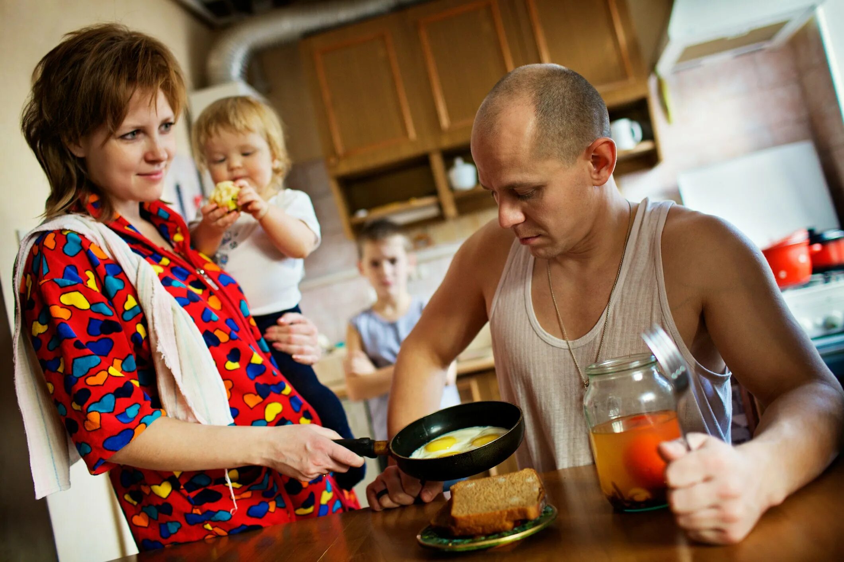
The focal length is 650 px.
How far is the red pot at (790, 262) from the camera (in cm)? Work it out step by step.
Endpoints: (783, 237), (804, 283)
True span ≈ 22.3 cm
Apparent span = √((804 − 783)² + (283 − 237)²) = 51 px
Depth = focal length × true span ÷ apparent span = 650 × 22.3 ÷ 51 = 284.2 cm
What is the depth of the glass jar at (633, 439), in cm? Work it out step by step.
Endpoints: (621, 356), (653, 509)
True span ≈ 19.2 cm
Apparent span = √((653 − 621)² + (509 − 356)²) = 156 px
Depth = focal length × true span ÷ apparent span = 650 × 19.2 ÷ 156 = 80.0 cm
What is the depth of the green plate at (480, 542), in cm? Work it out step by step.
Endpoints: (417, 541), (556, 516)
True span ≈ 17.4 cm
Apparent span = √((556 − 417)² + (541 − 516)²) = 141 px
Depth = focal length × true span ÷ apparent span = 650 × 17.4 ÷ 141 = 80.2 cm
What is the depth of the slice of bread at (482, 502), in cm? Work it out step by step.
Endpoints: (434, 520), (544, 498)
True span ≈ 14.7 cm
Apparent span = √((544 − 434)² + (520 − 498)²) = 112 px
Depth = focal length × true span ÷ apparent span = 650 × 14.7 ÷ 112 = 85.3 cm
